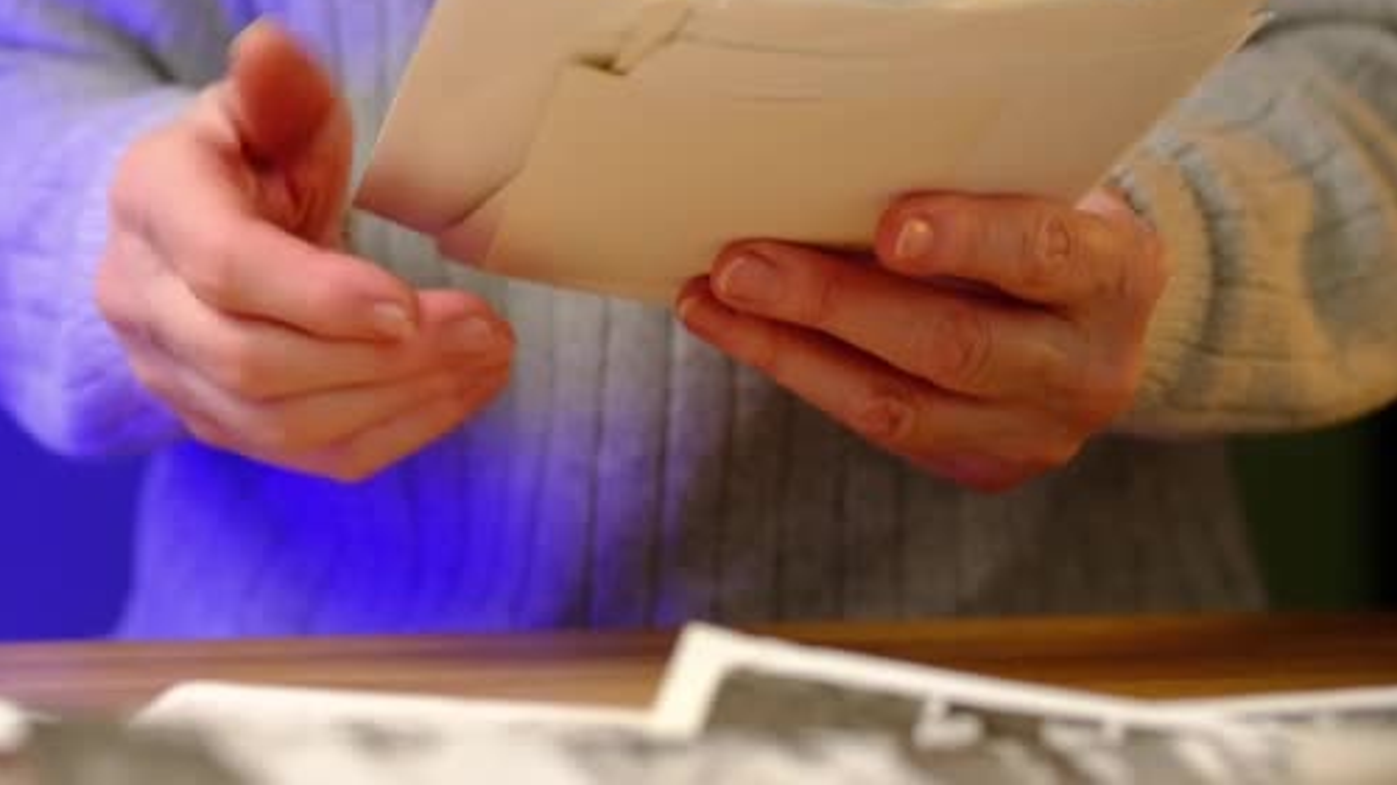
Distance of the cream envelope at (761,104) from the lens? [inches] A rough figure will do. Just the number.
23

